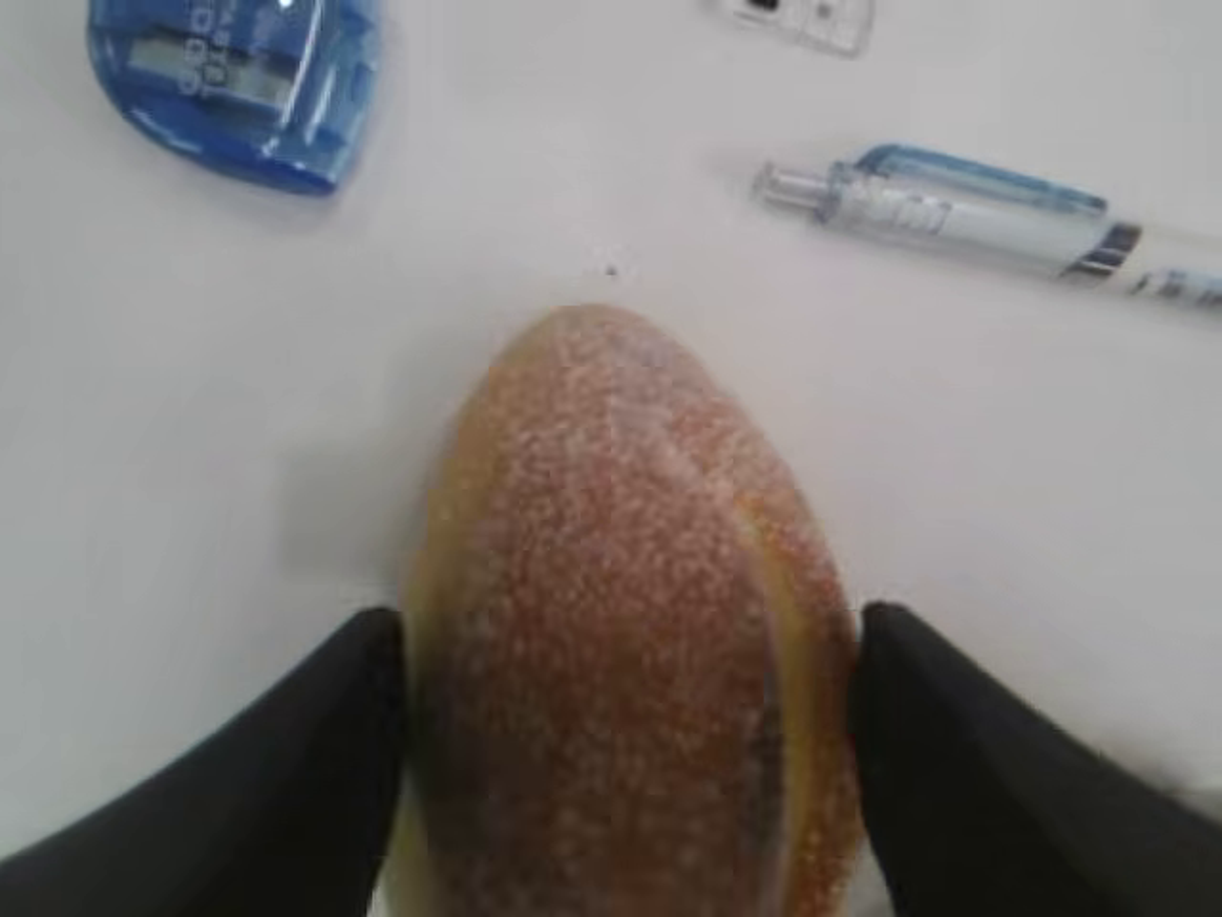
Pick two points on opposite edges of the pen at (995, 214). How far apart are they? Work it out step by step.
True size ≈ 1.5 cm
Edge pixels: (985, 262), (1005, 170)
Size in the image = √((1005 − 985)² + (262 − 170)²) = 94 px
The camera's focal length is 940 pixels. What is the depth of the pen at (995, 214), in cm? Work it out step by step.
Distance from the camera = focal length × true size ÷ size in the image = 940 × 1.5 ÷ 94 = 15.0 cm
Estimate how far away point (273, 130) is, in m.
0.14
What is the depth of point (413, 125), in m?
0.16
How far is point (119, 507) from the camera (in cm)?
16.3
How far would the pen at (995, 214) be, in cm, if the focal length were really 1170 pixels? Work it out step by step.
Distance from the camera = focal length × true size ÷ size in the image = 1170 × 1.5 ÷ 94 = 18.7 cm
